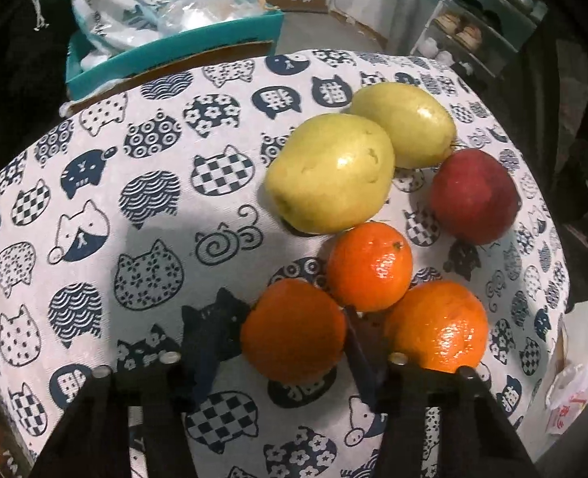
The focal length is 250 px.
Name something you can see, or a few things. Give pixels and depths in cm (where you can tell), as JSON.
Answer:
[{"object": "cat-print cloth", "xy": [123, 216], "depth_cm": 12.1}, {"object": "white bag", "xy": [570, 393]}, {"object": "red apple", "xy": [473, 196], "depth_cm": 13.1}]

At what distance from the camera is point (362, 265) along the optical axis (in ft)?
0.360

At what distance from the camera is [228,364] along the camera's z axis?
0.368ft

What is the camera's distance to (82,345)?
0.285ft

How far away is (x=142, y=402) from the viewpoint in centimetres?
5.0

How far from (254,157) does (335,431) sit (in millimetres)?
176

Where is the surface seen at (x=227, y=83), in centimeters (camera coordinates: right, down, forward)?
(-4.9, -11.9, 15.7)

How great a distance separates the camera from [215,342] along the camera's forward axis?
8.6 centimetres

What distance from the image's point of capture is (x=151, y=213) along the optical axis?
127 mm

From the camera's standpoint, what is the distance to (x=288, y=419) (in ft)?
0.351

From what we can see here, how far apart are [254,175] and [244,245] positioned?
0.151ft

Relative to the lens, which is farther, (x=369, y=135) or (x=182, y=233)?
(x=182, y=233)

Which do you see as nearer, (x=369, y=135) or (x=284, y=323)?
(x=284, y=323)

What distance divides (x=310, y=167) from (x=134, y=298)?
0.363ft

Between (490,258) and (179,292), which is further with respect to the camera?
(490,258)

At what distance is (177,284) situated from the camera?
120mm

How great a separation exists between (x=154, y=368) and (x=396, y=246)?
11.3 centimetres

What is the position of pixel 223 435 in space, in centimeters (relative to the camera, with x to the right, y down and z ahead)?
(-3.6, 10.2, 9.5)
